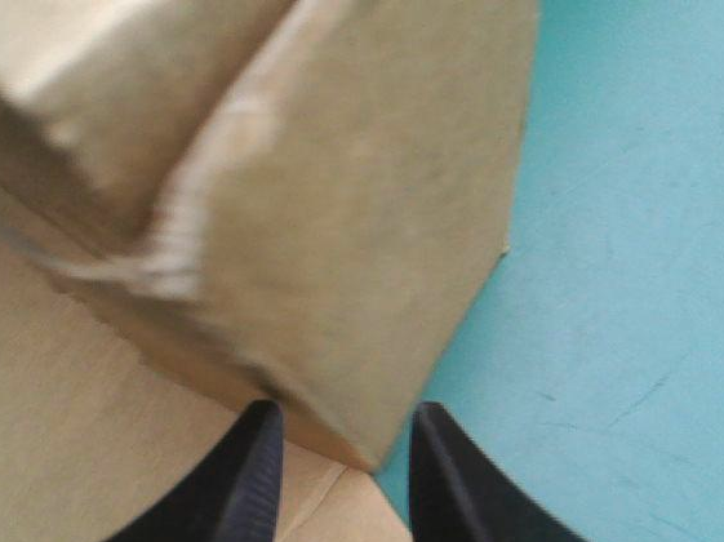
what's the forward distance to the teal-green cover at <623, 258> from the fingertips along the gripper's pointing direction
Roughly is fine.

~0.13 meters

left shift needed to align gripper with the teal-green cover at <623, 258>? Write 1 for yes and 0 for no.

0

